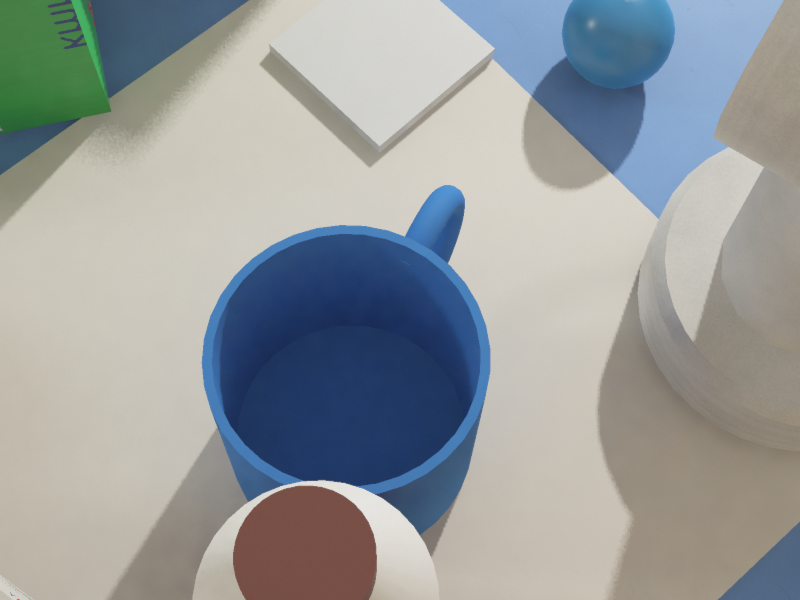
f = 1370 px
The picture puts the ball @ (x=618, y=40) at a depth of 0.506 m.
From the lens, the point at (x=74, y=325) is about 0.498 m away.
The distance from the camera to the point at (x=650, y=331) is 0.487 m.
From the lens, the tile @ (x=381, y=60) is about 0.536 m away.
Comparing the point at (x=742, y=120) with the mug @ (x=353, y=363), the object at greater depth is the mug @ (x=353, y=363).
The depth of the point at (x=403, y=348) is 0.492 m.
